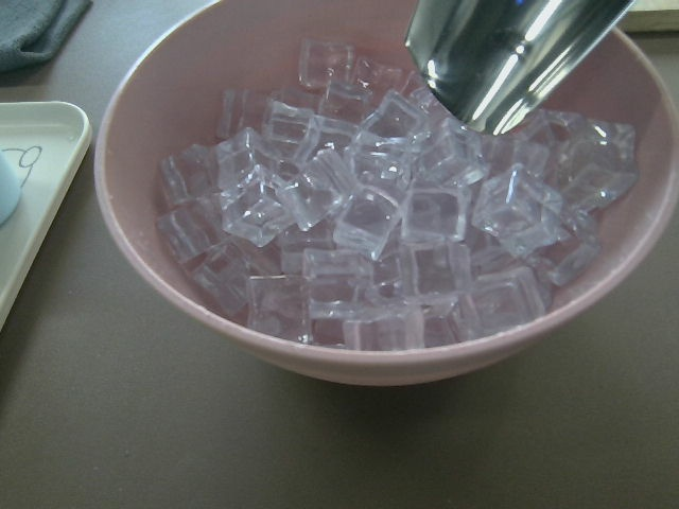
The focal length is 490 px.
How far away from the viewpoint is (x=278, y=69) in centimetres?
24.7

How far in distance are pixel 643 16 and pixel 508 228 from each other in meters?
0.254

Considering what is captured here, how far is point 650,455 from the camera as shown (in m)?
0.196

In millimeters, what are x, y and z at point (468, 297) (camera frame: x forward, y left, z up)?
(171, -45, -14)

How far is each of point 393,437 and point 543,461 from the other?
61 mm

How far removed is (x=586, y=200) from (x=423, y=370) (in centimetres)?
9.7

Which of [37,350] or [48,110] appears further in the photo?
[48,110]

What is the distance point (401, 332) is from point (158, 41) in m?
0.153

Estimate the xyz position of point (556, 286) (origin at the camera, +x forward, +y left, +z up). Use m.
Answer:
(0.171, -0.075, -0.010)

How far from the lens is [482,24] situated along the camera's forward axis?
15.0cm

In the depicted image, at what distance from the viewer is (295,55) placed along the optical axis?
9.75 inches

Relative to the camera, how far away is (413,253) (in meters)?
0.180

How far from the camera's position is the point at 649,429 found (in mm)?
202

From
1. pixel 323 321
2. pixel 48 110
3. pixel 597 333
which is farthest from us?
pixel 48 110

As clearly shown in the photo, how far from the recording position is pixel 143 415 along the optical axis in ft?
0.715

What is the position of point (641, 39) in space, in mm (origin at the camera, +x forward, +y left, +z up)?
(338, -207, 150)

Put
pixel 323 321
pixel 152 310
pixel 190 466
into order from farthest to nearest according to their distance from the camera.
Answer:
pixel 152 310 > pixel 190 466 > pixel 323 321

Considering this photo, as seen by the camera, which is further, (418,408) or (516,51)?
(418,408)

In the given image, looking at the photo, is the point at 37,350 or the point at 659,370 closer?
the point at 659,370

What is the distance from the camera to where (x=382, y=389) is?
0.217m

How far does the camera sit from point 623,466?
0.195 m

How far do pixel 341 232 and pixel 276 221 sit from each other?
0.027 meters

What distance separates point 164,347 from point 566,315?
0.596 ft
